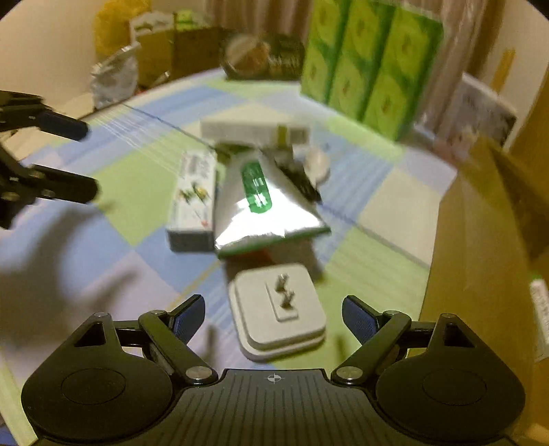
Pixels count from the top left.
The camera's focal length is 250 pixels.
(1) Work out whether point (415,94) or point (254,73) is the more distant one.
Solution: point (254,73)
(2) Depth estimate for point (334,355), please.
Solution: 173 millimeters
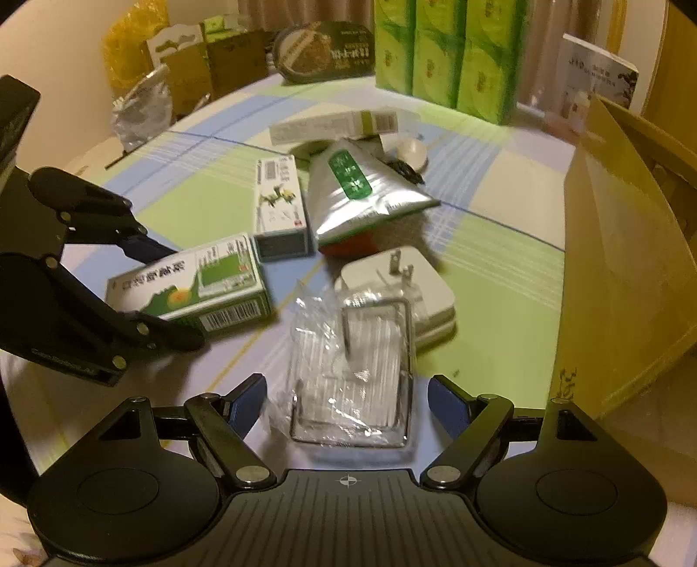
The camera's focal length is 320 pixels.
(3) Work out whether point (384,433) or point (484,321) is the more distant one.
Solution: point (484,321)
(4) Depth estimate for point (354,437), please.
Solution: 139 millimeters
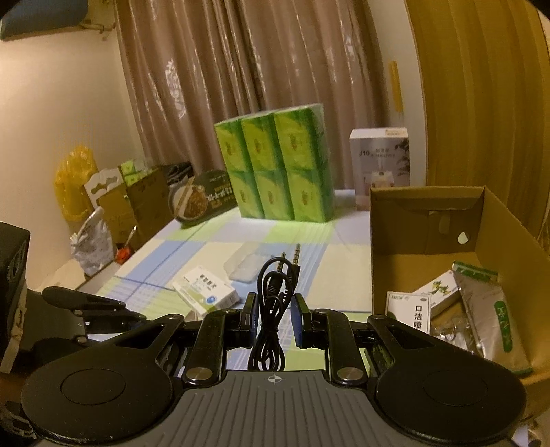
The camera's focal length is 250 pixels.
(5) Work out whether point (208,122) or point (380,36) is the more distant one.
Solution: point (208,122)
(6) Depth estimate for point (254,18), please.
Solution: 1113 millimeters
